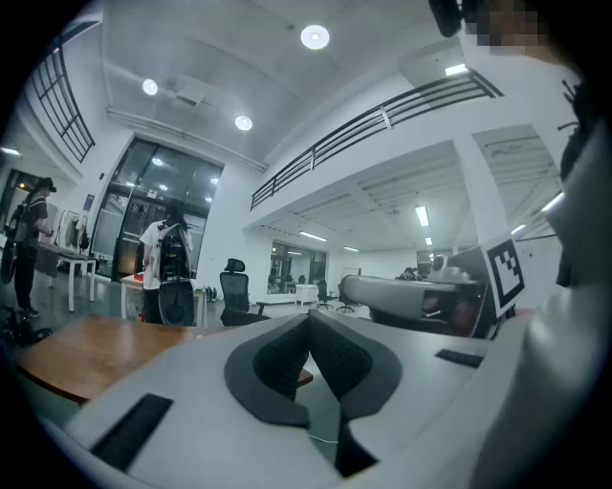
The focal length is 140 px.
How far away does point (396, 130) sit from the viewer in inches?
53.46

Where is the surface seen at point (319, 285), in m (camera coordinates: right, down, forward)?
(0.488, 1.730, 5.809)

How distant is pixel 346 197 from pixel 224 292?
2.49 meters

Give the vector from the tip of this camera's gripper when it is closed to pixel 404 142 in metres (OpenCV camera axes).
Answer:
(1.078, -1.197, 1.149)

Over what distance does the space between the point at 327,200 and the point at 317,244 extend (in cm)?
398.9

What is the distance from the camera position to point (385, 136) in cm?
146.5

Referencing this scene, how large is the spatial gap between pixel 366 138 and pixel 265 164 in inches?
157.50

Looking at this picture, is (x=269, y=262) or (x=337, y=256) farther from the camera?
(x=337, y=256)

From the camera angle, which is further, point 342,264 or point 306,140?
point 342,264

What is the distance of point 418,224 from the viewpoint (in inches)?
128.20

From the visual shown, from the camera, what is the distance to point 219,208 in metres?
3.96

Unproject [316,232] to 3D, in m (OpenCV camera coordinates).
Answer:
(0.275, -0.372, 4.929)

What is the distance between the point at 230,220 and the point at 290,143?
2.96 metres

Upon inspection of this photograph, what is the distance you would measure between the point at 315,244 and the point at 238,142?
5.01 m

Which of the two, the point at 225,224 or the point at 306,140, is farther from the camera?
the point at 225,224

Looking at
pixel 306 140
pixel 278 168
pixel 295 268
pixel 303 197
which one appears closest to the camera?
pixel 303 197

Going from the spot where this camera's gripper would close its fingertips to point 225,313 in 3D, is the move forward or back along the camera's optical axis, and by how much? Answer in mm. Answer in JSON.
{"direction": "forward", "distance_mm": 1282}

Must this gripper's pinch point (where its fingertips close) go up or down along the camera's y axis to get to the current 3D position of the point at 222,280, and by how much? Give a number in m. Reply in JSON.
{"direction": "down", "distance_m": 0.385}

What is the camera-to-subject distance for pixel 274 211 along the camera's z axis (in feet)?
10.22

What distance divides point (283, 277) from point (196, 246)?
3.30m

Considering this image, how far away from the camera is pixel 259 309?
70.15 inches

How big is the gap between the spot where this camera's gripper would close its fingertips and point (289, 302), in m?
5.87

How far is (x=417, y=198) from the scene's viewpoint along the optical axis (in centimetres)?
220.2

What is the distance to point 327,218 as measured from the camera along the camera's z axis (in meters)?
3.66

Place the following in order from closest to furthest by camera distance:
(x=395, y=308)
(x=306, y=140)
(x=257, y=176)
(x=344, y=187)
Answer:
(x=395, y=308) → (x=344, y=187) → (x=306, y=140) → (x=257, y=176)

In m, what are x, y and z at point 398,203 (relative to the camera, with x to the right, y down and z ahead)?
(1.765, -0.774, 2.507)

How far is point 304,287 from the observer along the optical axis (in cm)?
558.3
